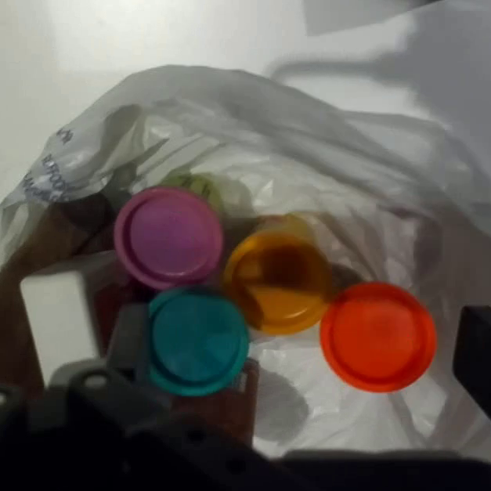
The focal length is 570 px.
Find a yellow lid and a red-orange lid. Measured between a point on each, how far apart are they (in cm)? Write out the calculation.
Yellow lid: at (276, 276), depth ≈ 26.2 cm
Red-orange lid: at (377, 327), depth ≈ 26.2 cm
Difference across the image ≈ 5.2 cm
Depth difference = 26.2 - 26.2 = 0.0 cm
Distance = √(difference across the image² + depth difference²) = √(5.2² + 0.0²) = 5.2 cm
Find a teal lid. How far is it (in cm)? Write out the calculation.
Position in the image: (199, 337)
Opposite edges: (198, 287), (199, 394)
Span in pixels = √((199 - 198)² + (394 - 287)²) = 107 px
True span ≈ 4.8 cm
Depth = focal length · true span / span in pixels = 570 · 4.8 / 107 = 25.6 cm
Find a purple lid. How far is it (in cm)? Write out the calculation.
Position in the image: (167, 229)
Opposite edges: (115, 246), (220, 227)
Span in pixels = √((220 - 115)² + (246 - 227)²) = 107 px
True span ≈ 4.9 cm
Depth = focal length · true span / span in pixels = 570 · 4.9 / 107 = 26.1 cm
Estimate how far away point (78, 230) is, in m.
0.287
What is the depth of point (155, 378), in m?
0.256
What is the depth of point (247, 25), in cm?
27.5
